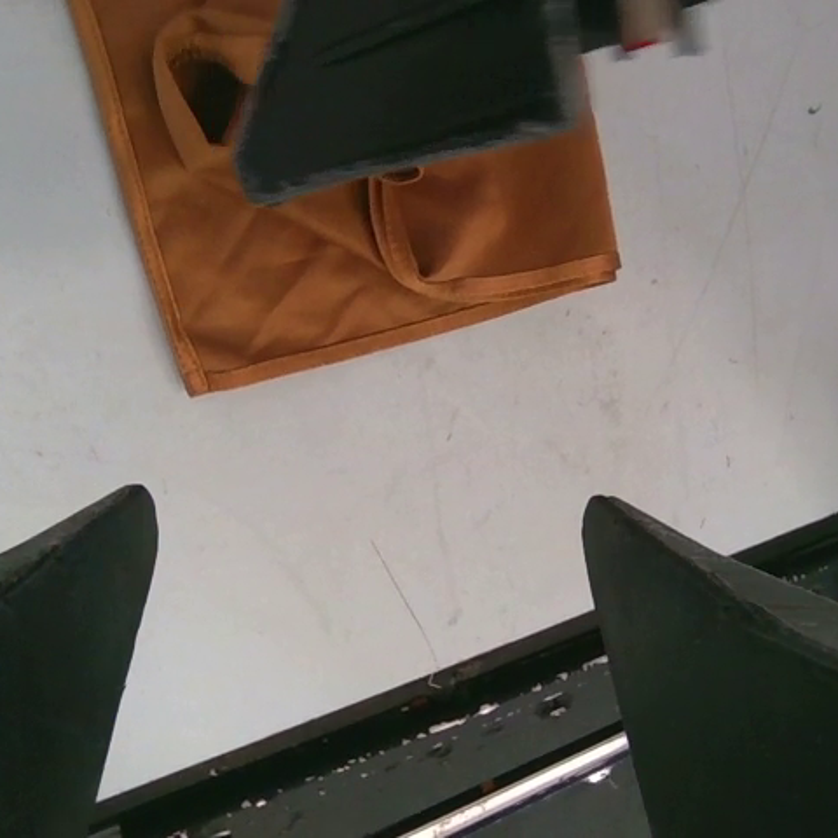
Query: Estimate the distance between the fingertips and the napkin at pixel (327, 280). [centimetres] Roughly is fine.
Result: 19 cm
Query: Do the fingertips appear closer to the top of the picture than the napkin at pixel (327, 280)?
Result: no
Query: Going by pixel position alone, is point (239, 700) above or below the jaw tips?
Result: below
